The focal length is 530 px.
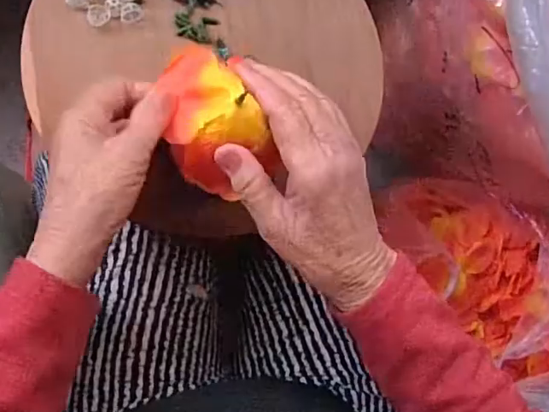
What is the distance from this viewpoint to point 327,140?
0.973 ft

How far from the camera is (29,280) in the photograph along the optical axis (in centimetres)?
24.9

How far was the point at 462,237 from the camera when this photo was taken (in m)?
0.674

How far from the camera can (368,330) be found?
1.026ft

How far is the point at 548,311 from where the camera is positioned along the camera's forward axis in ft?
1.975

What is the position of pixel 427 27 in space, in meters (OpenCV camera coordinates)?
(0.185, -0.204, 0.567)

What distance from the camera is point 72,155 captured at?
269mm

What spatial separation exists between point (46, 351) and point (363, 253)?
7.36 inches

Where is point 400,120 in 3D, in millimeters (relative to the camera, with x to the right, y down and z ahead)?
(174, -115, 691)

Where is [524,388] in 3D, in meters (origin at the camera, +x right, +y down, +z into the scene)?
(0.352, 0.231, 0.624)

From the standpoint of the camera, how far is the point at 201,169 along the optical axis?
0.307m

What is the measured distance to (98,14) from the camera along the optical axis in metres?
0.362

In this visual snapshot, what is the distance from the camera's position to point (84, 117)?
0.281 metres
